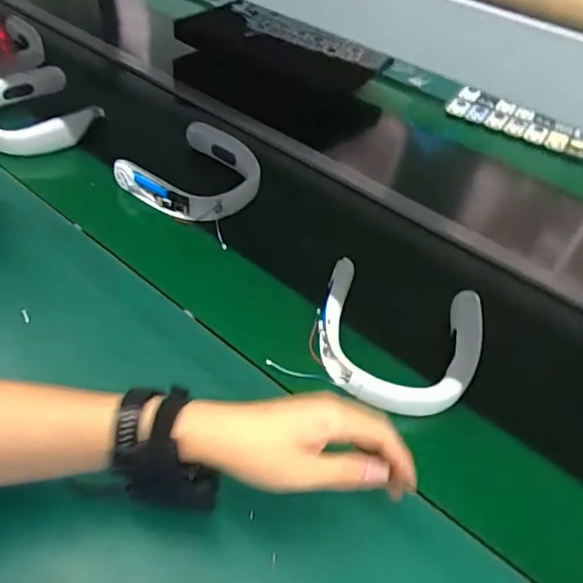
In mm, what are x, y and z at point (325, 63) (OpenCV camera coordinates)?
(78, -523, 1169)

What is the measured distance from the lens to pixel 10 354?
0.613 m

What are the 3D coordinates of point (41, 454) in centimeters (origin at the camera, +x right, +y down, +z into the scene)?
(-20.2, 13.2, 41.5)

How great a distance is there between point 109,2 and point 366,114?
116.1 cm

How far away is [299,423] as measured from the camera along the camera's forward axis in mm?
404

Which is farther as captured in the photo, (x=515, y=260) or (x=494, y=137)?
(x=494, y=137)

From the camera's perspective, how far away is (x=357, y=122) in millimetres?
1291

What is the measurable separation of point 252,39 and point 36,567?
111.9cm

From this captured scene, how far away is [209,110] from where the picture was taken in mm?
1101

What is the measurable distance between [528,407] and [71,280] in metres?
1.175

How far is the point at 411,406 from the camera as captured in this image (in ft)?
1.935

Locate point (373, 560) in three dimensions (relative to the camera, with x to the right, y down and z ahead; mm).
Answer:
(77, 252, 493)

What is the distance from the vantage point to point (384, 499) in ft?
1.740

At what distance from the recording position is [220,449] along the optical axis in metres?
0.397

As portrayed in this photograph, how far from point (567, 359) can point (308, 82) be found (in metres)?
0.917

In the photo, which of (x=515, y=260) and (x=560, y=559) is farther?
(x=515, y=260)

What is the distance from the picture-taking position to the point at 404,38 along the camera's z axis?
30.2 centimetres

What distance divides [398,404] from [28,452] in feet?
1.236

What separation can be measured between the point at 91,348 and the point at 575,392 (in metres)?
1.171

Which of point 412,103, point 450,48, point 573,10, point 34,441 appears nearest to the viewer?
point 573,10

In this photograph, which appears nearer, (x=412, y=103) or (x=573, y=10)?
(x=573, y=10)

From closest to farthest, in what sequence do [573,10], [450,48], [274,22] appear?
[573,10], [450,48], [274,22]

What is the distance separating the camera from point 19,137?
0.858m
